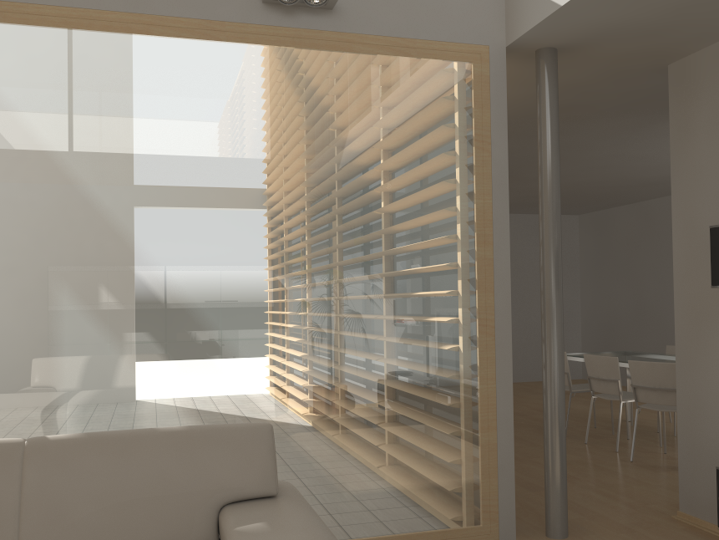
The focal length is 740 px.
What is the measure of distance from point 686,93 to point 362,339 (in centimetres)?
239

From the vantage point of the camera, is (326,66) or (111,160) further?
(326,66)

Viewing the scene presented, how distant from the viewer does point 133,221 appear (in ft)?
11.6

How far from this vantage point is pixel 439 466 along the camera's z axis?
12.7ft

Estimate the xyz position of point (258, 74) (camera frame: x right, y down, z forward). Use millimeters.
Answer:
(-503, -971, 3722)

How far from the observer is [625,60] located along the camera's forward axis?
4.35m

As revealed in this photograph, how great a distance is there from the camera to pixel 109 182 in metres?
3.51

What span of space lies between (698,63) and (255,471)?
3.33m

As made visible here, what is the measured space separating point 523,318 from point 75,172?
9339 mm

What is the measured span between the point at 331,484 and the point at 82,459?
1438mm

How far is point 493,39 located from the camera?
4.08 meters

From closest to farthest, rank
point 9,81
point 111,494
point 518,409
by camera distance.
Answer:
point 111,494 < point 9,81 < point 518,409

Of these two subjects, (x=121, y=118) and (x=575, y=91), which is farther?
(x=575, y=91)

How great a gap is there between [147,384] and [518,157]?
4814 millimetres

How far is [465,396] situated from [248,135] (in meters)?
1.76

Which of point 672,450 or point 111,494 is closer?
point 111,494

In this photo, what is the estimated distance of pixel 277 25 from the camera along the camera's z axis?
3757mm

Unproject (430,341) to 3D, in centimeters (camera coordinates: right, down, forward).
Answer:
(38, 38, 390)

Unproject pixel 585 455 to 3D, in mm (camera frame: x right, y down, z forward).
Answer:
(1888, 1550, 6112)

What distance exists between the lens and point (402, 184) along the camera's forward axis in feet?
12.8

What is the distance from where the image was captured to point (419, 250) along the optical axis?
3908 millimetres

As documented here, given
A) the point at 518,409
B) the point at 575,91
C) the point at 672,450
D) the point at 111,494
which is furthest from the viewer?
the point at 518,409

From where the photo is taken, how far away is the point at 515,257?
467 inches
